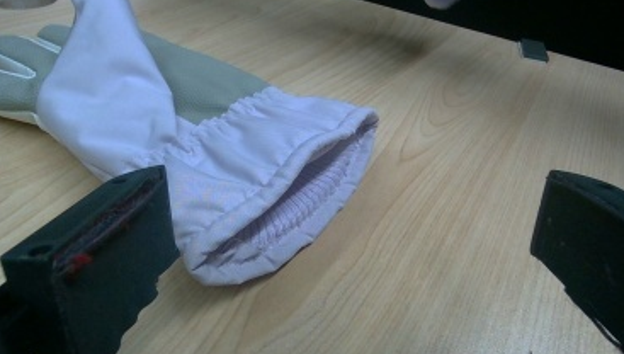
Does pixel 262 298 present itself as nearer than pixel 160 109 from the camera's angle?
Yes

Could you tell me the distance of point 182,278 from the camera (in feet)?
0.463

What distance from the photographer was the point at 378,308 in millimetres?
136

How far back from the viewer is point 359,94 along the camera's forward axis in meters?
0.258

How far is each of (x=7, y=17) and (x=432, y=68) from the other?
1.202ft

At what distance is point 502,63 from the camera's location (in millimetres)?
312

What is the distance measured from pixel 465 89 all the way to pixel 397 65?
5.7cm

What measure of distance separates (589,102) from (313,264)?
10.07 inches

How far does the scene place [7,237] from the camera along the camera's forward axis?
0.491 ft

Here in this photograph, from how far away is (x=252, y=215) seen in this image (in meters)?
0.126

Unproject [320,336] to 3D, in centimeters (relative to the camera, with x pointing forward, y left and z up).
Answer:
(12.8, -0.3, -5.5)

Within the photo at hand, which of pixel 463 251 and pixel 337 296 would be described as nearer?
pixel 337 296

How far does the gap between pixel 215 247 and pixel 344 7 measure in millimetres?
358

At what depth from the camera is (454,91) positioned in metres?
0.271

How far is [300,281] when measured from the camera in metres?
0.143

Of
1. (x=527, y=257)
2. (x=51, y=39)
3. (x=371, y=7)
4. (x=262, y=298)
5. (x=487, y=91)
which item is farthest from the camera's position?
(x=371, y=7)

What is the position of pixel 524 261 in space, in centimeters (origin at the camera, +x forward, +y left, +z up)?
(15.7, -9.2, -3.6)
